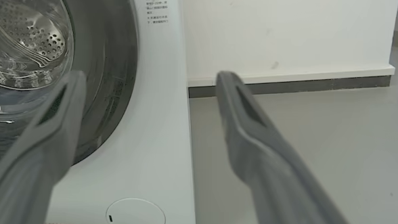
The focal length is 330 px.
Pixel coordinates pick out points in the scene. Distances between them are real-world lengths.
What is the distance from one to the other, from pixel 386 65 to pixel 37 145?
129.2 cm

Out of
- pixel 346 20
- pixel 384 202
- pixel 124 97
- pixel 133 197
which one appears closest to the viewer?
pixel 124 97

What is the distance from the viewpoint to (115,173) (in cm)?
59.7

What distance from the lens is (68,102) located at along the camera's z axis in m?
0.094

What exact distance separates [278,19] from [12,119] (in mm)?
845

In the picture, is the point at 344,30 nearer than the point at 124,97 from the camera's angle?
No

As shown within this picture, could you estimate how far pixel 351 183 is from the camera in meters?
0.860

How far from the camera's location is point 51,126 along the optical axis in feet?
0.275

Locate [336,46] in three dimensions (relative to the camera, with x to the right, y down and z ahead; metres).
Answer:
(0.437, -0.215, 1.137)

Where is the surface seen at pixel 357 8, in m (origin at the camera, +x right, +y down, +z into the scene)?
(0.482, -0.318, 1.075)

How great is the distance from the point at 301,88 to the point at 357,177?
0.410m

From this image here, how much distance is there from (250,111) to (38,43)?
50.3 cm

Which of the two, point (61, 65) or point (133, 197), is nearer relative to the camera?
point (61, 65)

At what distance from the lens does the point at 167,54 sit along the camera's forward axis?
0.478m

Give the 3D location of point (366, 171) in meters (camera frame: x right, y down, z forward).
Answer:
(0.392, 0.135, 0.893)

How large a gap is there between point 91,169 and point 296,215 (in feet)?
1.845

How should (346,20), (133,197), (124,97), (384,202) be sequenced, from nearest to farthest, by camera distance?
(124,97) → (133,197) → (384,202) → (346,20)

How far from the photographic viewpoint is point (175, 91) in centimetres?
51.3

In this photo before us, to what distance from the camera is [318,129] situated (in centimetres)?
103.7

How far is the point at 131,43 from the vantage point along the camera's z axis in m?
0.419

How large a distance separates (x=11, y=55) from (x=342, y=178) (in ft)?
2.544

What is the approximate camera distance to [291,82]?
3.920 ft

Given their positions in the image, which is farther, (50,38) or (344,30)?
(344,30)
